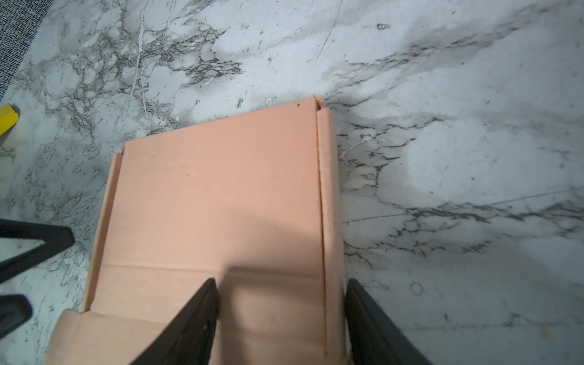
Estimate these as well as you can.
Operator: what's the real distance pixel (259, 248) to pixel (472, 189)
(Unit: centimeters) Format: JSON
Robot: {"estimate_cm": 11.2}
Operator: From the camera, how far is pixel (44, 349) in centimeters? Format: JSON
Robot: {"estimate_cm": 18.1}
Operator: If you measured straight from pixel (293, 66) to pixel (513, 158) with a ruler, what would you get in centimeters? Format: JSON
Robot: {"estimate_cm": 14.4}
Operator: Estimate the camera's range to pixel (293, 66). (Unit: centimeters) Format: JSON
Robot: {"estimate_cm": 16.4}
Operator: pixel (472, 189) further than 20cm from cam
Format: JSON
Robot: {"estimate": false}
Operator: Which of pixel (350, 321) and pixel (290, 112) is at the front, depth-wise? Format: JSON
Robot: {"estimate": "pixel (350, 321)"}
